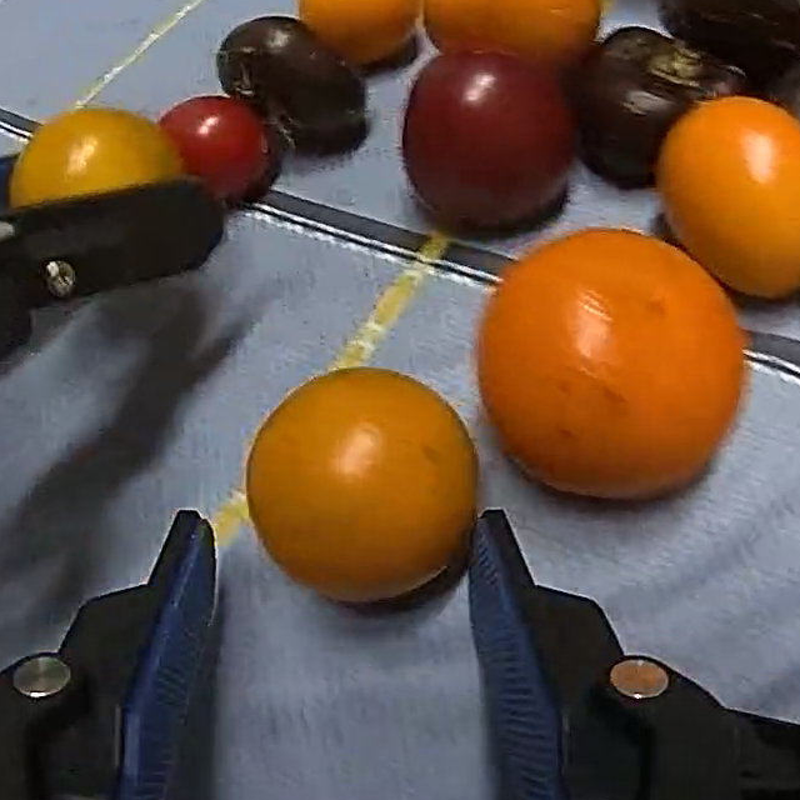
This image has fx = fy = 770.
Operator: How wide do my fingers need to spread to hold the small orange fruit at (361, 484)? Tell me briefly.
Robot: The real-world width of the small orange fruit at (361, 484) is close to 35 millimeters.
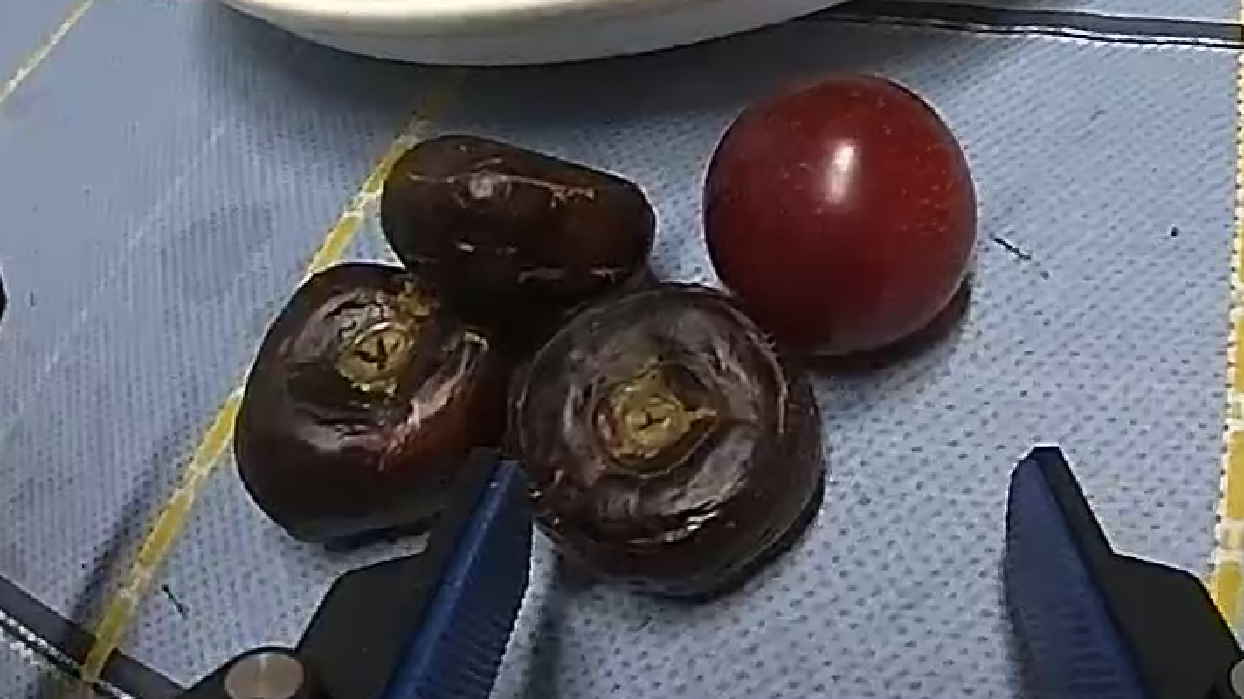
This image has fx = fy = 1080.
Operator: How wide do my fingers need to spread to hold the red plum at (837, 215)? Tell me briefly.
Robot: The real-world width of the red plum at (837, 215) is close to 38 millimeters.
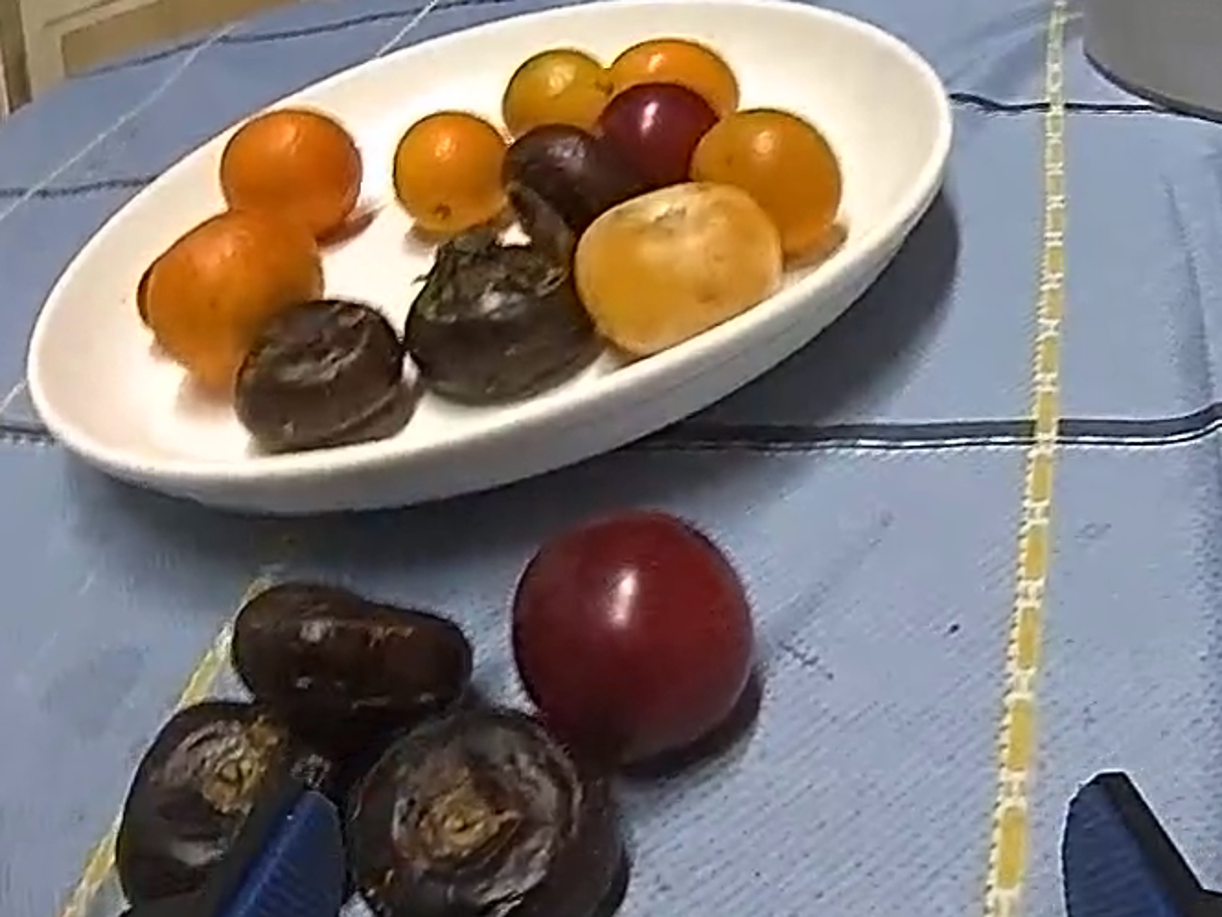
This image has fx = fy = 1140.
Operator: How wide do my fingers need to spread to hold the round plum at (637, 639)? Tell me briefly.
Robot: The real-world width of the round plum at (637, 639) is close to 37 millimeters.
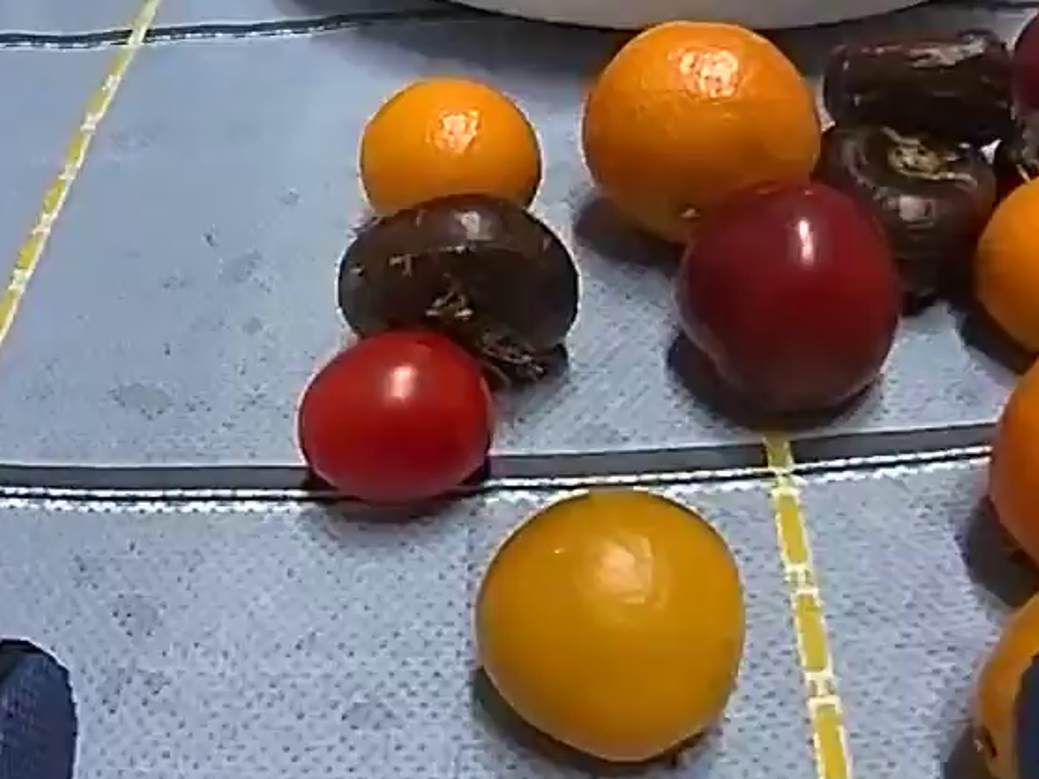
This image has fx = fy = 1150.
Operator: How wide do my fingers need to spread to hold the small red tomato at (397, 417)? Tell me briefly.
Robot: The real-world width of the small red tomato at (397, 417) is close to 32 millimeters.
